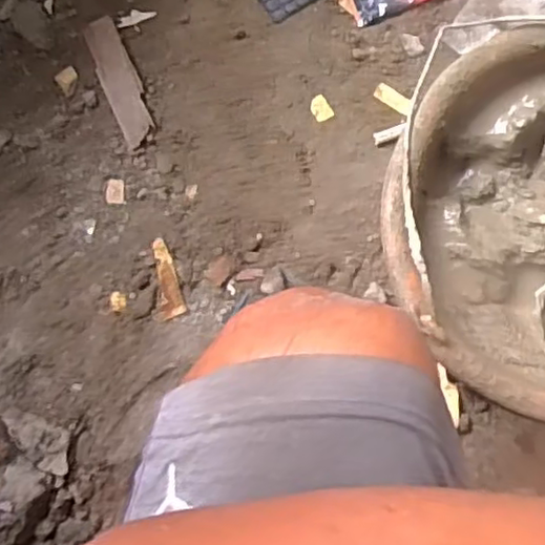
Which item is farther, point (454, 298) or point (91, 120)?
point (91, 120)

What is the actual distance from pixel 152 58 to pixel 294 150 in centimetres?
15.6

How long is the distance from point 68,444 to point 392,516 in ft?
1.500

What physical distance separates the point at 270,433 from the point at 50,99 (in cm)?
46.6

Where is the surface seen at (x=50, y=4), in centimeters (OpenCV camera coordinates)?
(-20.5, -25.2, 63.5)

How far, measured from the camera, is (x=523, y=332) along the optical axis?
0.453m

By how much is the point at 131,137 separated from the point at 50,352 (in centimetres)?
20.0

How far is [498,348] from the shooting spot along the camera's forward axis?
45.0 centimetres

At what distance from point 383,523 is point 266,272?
15.41 inches

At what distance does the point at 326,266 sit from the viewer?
0.612m

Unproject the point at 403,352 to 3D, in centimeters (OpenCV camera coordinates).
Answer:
(5.6, 3.2, 29.1)

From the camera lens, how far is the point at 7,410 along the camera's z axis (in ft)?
2.112

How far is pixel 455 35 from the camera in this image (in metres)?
0.576

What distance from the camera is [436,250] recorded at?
1.530 ft

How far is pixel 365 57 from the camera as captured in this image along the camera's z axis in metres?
0.590

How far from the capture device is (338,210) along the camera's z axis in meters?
0.604

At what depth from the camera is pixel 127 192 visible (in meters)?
0.632

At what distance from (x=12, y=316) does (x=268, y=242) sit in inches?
9.09

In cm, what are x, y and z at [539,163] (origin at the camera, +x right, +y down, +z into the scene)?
(19.1, -7.8, 46.5)
